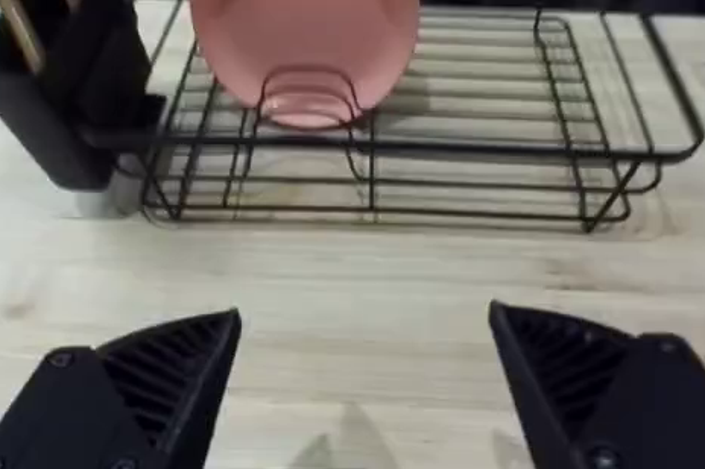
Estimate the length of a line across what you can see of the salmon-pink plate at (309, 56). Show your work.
True size ≈ 16.0 cm
Opposite edges: (208, 63), (406, 63)
Size in pixels = 406 - 208 = 198 px
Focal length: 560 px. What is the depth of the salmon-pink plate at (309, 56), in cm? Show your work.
Distance from the camera = focal length · true size / size in pixels = 560 · 16.0 / 198 = 45.3 cm
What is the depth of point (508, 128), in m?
0.49
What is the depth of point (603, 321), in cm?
38.1
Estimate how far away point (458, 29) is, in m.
0.58
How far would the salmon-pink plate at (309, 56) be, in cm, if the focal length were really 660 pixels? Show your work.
Distance from the camera = focal length · true size / size in pixels = 660 · 16.0 / 198 = 53.3 cm
